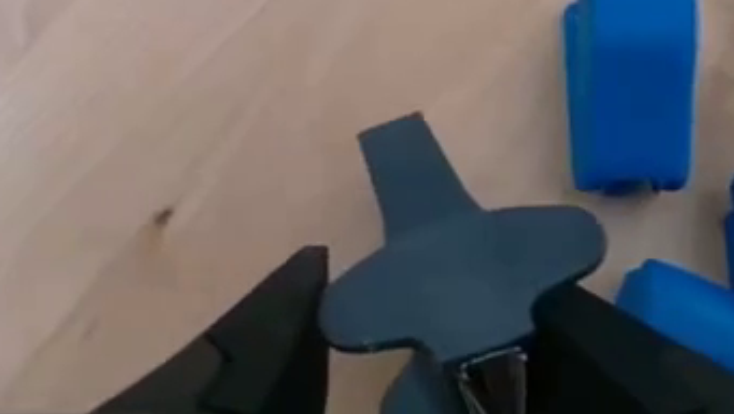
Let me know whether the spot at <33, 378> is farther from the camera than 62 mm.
Yep.

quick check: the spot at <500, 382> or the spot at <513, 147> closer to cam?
The spot at <500, 382>.

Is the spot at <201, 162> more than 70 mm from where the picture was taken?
Yep.

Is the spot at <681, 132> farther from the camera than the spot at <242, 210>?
Nope.

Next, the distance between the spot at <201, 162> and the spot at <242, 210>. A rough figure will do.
13 mm.

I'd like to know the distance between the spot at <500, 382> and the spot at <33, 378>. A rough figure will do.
92 mm.

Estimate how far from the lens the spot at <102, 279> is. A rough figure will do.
136 mm.

